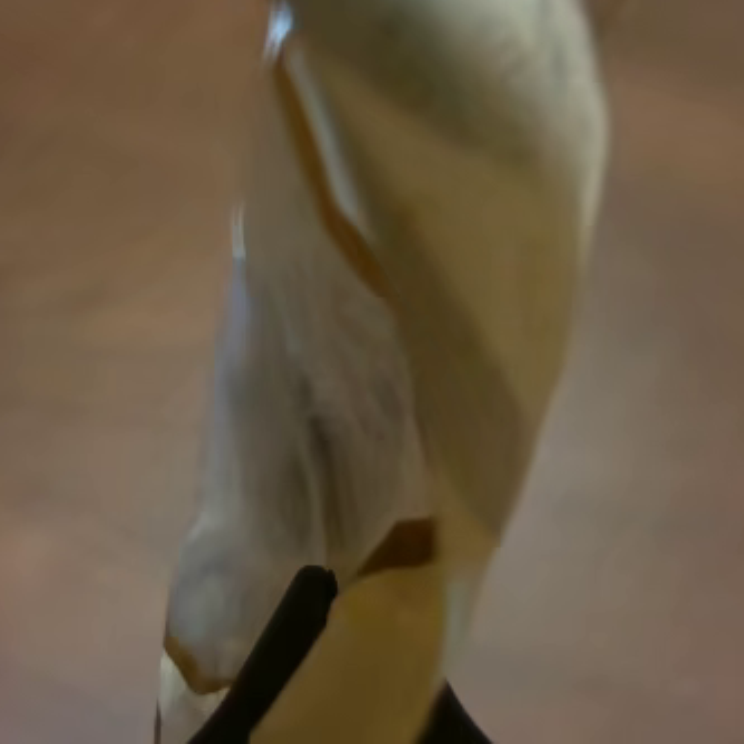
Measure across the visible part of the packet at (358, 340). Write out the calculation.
True span ≈ 18.1 cm
Endpoints: (229, 323), (561, 369)
Apparent span = √((561 − 229)² + (369 − 323)²) = 335 px
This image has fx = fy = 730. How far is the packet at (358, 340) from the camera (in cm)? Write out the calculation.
Distance from the camera = focal length × true span ÷ apparent span = 730 × 18.1 ÷ 335 = 39.4 cm
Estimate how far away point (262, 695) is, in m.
0.061
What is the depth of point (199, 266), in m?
0.401
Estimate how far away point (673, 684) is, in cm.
35.3
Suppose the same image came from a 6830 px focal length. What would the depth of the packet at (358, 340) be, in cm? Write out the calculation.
Distance from the camera = focal length × true span ÷ apparent span = 6830 × 18.1 ÷ 335 = 369.0 cm
